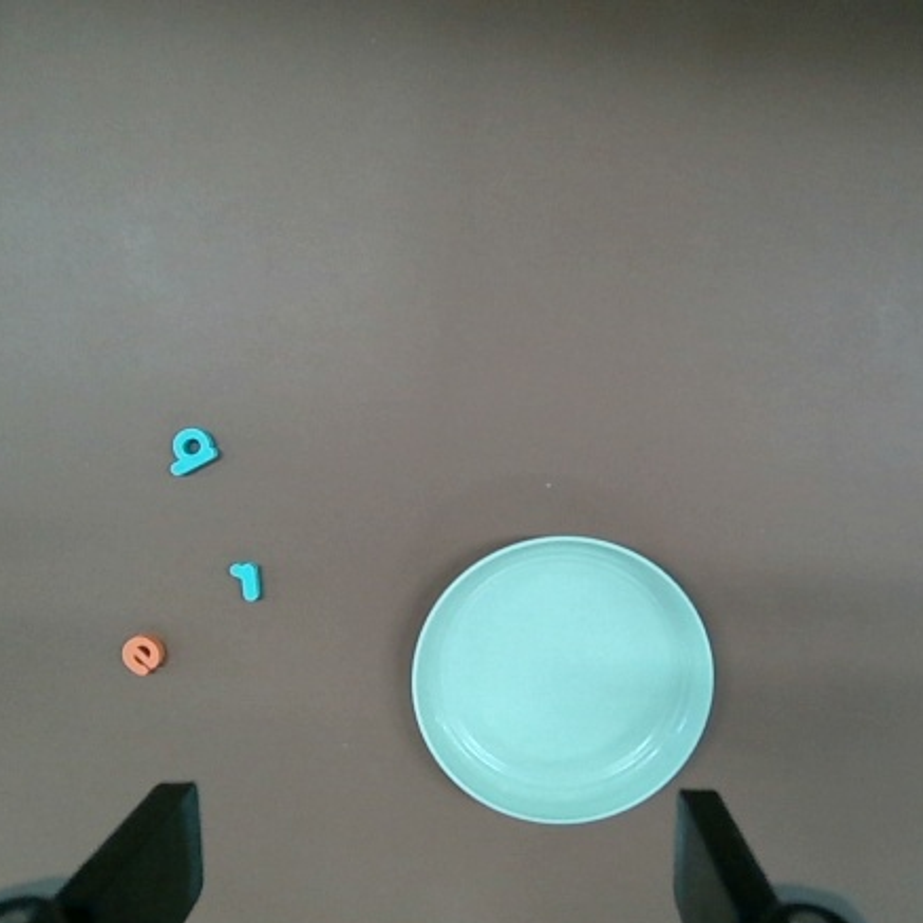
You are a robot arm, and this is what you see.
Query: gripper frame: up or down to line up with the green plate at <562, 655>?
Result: Go down.
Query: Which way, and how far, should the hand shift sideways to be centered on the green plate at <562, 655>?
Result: 0.057 metres right or so.
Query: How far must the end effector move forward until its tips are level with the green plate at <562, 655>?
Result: About 0.384 metres along the axis.
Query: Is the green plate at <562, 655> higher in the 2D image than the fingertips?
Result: Yes.
